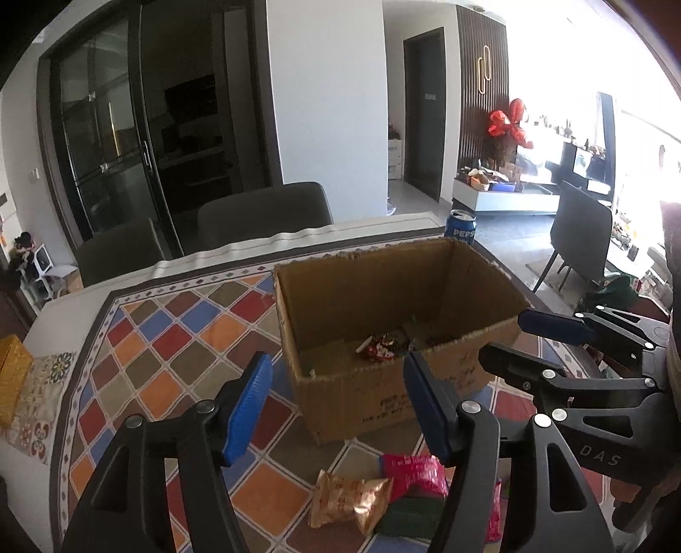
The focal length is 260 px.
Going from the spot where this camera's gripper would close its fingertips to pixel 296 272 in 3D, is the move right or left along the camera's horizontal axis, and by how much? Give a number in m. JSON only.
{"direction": "left", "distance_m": 0.042}

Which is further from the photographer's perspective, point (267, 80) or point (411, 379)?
point (267, 80)

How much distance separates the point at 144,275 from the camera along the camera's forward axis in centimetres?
56.4

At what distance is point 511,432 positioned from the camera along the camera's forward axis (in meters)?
0.06

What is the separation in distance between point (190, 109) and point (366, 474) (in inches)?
143.95

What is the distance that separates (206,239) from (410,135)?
3.29 meters

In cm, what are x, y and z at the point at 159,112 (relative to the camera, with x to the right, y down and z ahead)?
(-221.5, -220.1, 212.7)

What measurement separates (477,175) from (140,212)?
3.44 meters

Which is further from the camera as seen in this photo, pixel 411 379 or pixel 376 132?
pixel 376 132

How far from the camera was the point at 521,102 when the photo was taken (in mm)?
1637

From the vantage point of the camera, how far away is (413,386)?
3.93 inches

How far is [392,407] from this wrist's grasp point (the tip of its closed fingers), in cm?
12.9

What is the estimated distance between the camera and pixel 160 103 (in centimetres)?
204.3

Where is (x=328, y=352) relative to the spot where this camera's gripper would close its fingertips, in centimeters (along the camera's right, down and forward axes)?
(-1.1, 5.0, 21.7)

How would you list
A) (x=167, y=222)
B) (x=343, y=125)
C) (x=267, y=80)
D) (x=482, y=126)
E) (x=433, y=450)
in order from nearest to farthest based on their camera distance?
(x=433, y=450) → (x=267, y=80) → (x=343, y=125) → (x=167, y=222) → (x=482, y=126)

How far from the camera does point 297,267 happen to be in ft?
0.89

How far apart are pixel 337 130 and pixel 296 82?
339mm

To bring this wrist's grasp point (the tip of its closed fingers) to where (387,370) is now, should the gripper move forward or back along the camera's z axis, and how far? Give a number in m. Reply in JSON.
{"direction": "forward", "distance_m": 0.043}

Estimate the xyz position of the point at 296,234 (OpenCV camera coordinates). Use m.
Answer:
(-0.104, -0.140, 0.652)

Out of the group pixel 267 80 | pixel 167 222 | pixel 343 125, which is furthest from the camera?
pixel 167 222

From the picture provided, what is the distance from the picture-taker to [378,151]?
128.3 centimetres

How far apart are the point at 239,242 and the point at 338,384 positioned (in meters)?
0.56

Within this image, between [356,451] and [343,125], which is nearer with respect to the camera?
[356,451]

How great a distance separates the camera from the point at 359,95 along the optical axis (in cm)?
106.3

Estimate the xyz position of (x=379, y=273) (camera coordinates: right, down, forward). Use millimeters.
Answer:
(49, -19, 302)

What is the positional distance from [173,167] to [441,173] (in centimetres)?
321.2

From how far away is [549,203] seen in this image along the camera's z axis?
7.184 feet
